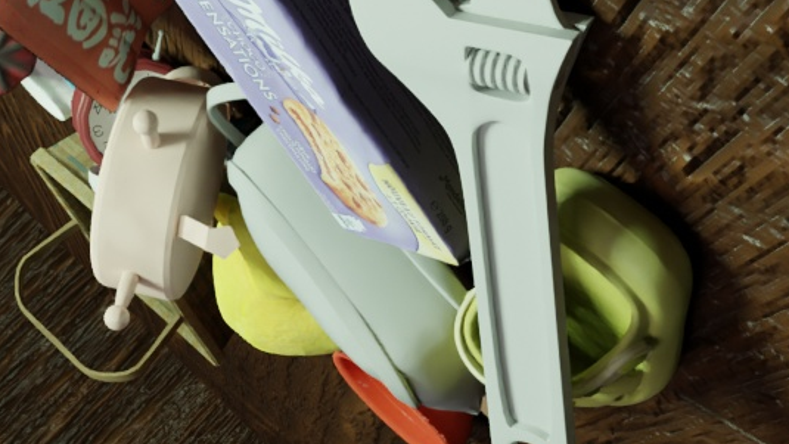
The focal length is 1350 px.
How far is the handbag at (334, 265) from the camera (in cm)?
78.2
